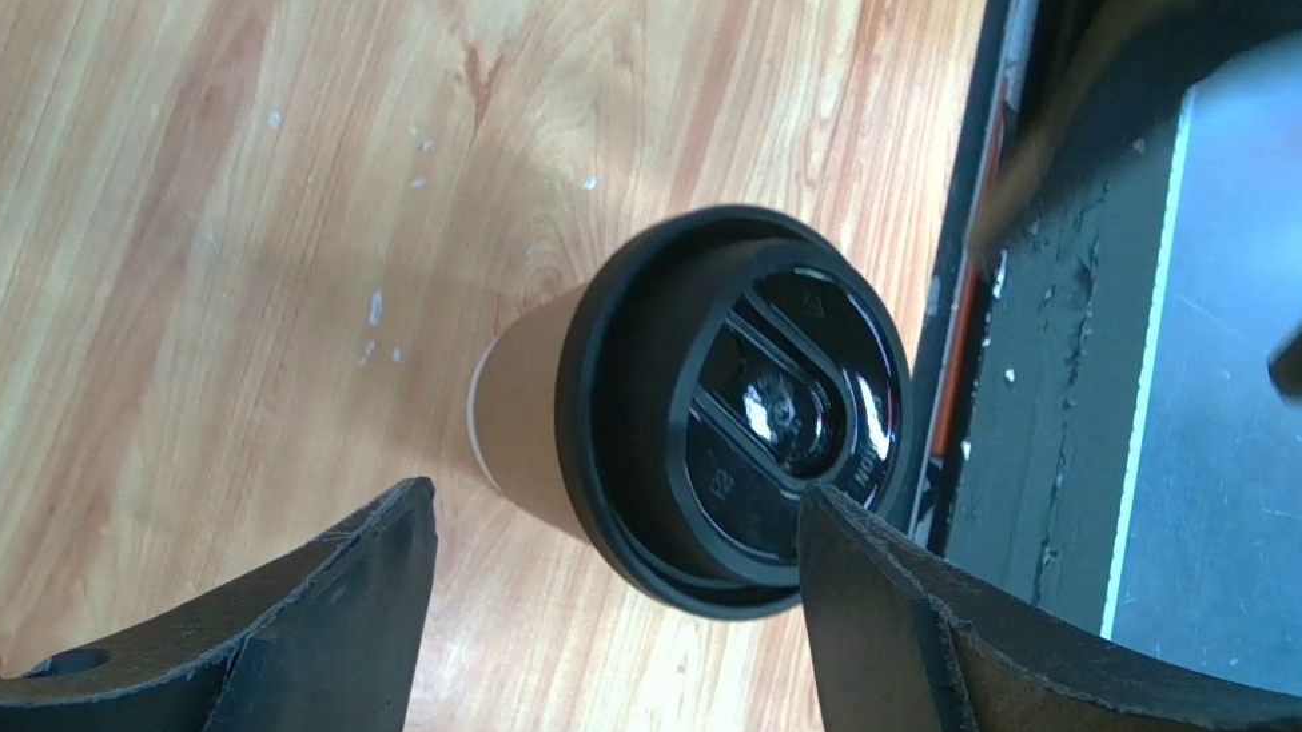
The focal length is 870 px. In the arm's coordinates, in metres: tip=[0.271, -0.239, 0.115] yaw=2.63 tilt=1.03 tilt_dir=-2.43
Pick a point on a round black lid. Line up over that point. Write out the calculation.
Round black lid: pixel (735, 377)
Where the gripper would land: (569, 505)
Gap right in the image ≈ 0.028 m
Gap up in the image ≈ 0.025 m
Image right, in the arm's axes = (cos(yaw), sin(yaw)) = (cos(2.63), sin(2.63)) = (-0.872, 0.490)
Image up, in the arm's axes = (-sin(yaw), cos(yaw)) = (-0.490, -0.872)
Move = gap right × image right + gap up × image up = 0.028 × (-0.872, 0.490) + 0.025 × (-0.490, -0.872) = (-0.037, -0.008) m
New position = tip + move = (0.271, -0.239) + (-0.037, -0.008) = (0.234, -0.247) m
Distance to move = √((-0.037)² + (-0.008)²) = 0.038 m
Lined up before moving (within 0.02 m)? 0.038 ≥ 0.02, so no
